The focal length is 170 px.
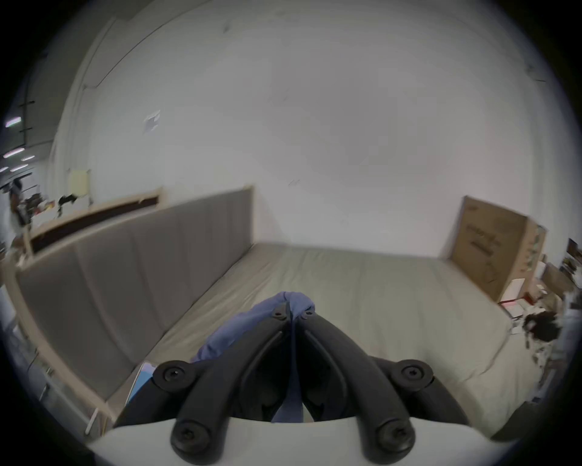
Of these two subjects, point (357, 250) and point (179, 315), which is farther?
point (357, 250)

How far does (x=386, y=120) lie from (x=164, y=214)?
3.932 ft

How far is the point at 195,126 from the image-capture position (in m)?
0.987

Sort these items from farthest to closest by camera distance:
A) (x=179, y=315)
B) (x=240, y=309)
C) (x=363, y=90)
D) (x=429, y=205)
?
(x=429, y=205)
(x=363, y=90)
(x=240, y=309)
(x=179, y=315)

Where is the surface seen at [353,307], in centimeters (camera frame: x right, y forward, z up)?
(23.8, 58.9, -28.0)

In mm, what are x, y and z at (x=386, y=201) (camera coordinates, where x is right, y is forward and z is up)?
(591, 953, 202)

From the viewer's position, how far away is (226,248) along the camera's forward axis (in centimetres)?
76.1

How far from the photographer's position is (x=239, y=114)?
3.043 feet

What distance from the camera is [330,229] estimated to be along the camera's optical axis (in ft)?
3.489

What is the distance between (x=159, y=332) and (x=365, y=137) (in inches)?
50.99

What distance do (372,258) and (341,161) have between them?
623 millimetres

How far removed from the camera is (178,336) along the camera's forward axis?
0.402 meters

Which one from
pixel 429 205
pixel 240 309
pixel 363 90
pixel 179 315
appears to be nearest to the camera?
pixel 179 315

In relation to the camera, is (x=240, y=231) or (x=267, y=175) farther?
(x=267, y=175)

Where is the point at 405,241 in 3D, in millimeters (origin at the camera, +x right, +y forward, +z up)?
(769, 1001, -53)

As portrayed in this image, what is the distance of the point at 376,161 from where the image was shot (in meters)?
0.893

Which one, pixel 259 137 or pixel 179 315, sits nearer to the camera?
pixel 179 315

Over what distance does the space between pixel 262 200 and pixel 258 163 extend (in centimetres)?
24.5

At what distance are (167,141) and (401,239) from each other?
1.932 meters

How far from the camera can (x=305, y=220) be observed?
1.074 meters

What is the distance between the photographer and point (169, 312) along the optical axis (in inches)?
15.85

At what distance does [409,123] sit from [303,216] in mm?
937

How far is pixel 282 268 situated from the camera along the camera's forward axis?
0.874 m
